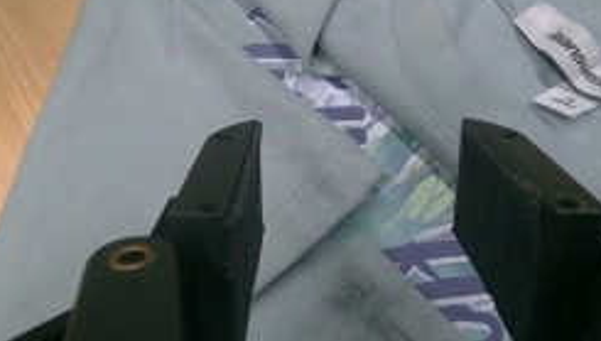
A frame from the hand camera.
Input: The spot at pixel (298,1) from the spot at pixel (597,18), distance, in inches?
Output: About 4.0in.
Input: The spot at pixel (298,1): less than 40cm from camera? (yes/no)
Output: Yes.
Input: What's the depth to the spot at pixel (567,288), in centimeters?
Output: About 7.2cm.
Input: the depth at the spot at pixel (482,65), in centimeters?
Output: About 17.4cm.
